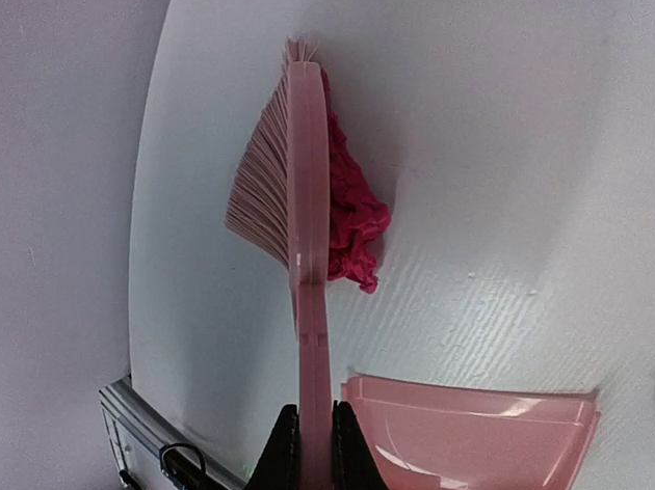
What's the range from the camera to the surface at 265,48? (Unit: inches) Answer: 6.6 in
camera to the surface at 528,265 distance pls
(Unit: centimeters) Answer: 14.2 cm
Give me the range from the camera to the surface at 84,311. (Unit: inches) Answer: 10.6 in
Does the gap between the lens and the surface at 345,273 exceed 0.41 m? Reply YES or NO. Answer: NO
